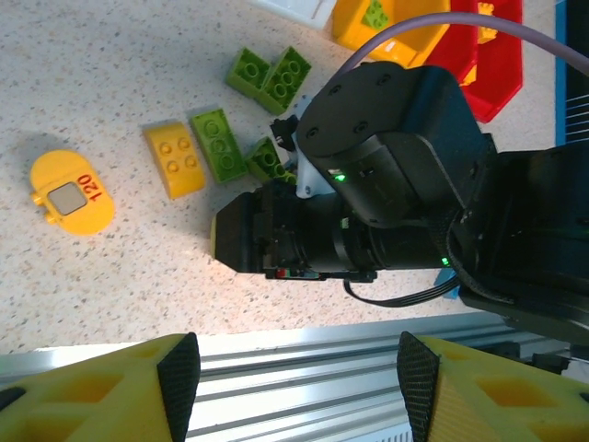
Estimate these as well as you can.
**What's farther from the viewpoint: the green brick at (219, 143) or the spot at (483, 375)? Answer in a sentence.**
Of the green brick at (219, 143) and the spot at (483, 375), the one farther from the camera is the green brick at (219, 143).

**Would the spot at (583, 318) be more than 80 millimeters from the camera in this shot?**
Yes.

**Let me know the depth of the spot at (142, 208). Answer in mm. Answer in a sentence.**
The camera sees the spot at (142, 208) at a depth of 302 millimeters.

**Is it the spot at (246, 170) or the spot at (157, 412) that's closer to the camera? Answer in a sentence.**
Comparing how far the spot at (246, 170) and the spot at (157, 412) are from the camera, the nearer is the spot at (157, 412).

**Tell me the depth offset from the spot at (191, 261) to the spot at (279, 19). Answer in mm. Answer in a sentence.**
The front-to-back separation from the spot at (191, 261) back to the spot at (279, 19) is 58 millimeters.

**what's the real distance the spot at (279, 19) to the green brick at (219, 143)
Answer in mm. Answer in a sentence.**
The green brick at (219, 143) lies at a distance from the spot at (279, 19) of about 161 millimeters.

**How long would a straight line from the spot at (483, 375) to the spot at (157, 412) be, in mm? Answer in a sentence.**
The spot at (483, 375) and the spot at (157, 412) sit about 63 millimeters from each other.

